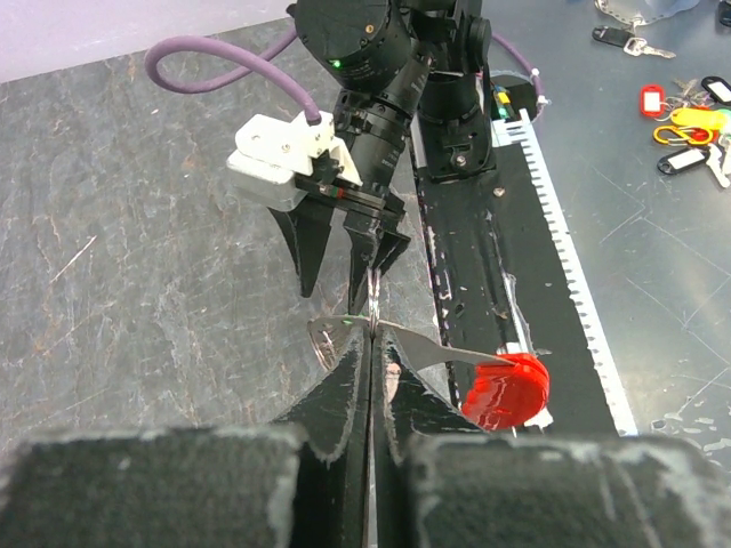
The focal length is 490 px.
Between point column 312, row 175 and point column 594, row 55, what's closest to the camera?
point column 312, row 175

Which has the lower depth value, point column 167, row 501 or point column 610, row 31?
point column 167, row 501

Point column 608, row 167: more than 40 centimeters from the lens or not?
Yes

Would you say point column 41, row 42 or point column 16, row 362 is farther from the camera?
point column 41, row 42

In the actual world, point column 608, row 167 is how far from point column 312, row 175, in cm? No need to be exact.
34

